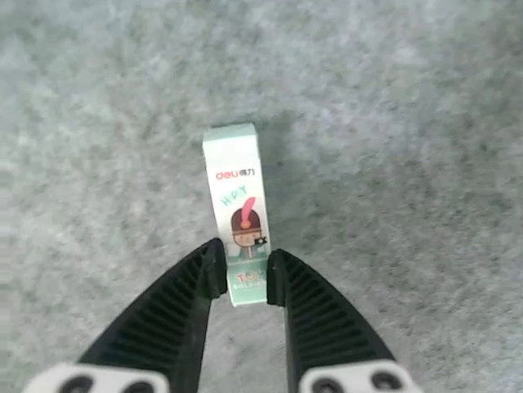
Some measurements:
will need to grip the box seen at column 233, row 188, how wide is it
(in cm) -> 1.6 cm
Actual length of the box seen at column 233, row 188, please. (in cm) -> 6.0 cm
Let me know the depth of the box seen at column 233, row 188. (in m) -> 0.110 m
